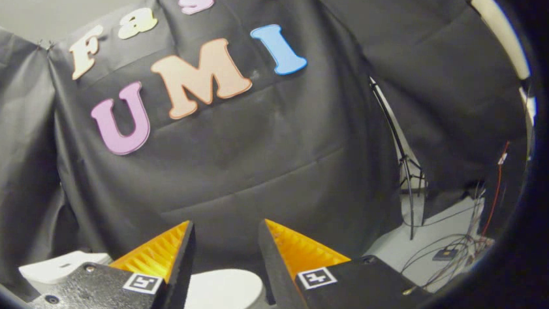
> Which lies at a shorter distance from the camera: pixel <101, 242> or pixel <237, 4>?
pixel <101, 242>
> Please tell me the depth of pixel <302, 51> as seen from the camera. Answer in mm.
814
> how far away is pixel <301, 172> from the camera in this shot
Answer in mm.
753
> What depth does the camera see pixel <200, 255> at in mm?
668
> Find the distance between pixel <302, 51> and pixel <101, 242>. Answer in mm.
1292
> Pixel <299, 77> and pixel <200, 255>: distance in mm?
887
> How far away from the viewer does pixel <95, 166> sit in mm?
661
